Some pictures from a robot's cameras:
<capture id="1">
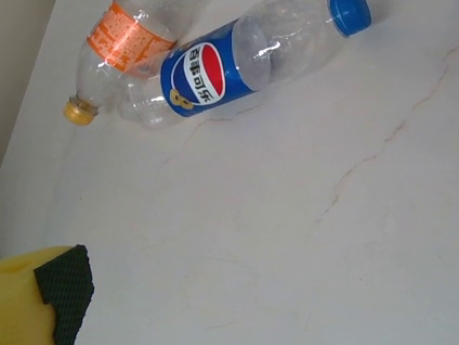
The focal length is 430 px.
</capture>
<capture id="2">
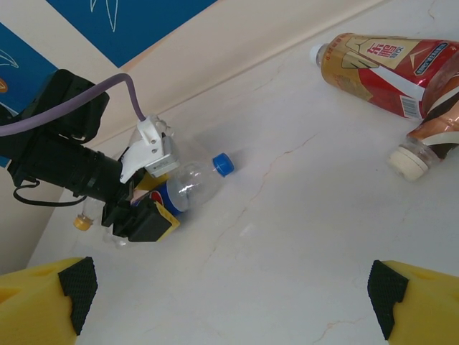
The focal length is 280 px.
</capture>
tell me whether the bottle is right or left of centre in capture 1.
left

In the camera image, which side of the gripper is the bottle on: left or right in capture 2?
right

